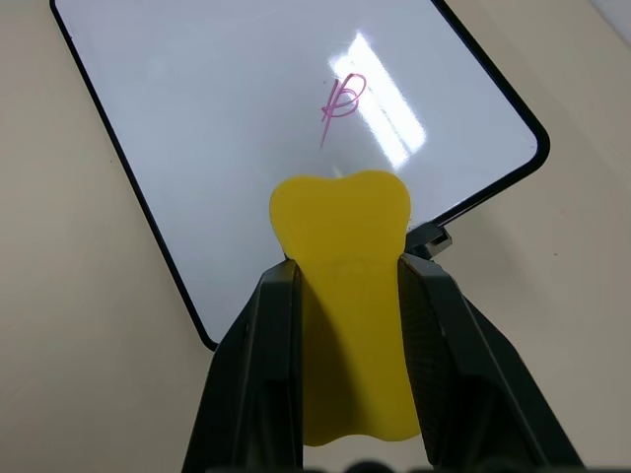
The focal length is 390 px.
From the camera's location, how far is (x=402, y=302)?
0.093 meters

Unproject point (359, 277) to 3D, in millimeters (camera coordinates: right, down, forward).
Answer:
(12, 10, 95)

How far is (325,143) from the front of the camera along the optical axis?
0.187m

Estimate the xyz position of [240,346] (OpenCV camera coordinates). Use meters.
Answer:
(-0.012, 0.019, 0.068)

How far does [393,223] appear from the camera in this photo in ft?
0.326

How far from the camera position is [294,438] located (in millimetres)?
66

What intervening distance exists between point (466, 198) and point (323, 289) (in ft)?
0.287

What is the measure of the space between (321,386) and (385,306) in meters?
0.024

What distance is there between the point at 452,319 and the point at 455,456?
0.081 ft

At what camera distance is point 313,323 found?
0.305ft

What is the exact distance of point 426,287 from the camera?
77 millimetres

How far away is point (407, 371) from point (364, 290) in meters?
0.021

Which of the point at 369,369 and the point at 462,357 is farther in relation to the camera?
the point at 369,369

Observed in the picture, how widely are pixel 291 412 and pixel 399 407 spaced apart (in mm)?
37

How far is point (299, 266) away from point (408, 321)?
0.029 meters

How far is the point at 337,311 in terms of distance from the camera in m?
0.094

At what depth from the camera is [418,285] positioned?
8.0 cm

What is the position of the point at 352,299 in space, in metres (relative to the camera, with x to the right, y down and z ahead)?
(0.010, 0.015, 0.094)

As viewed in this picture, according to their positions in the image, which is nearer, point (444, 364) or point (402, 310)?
point (444, 364)

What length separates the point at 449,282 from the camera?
7.8 centimetres
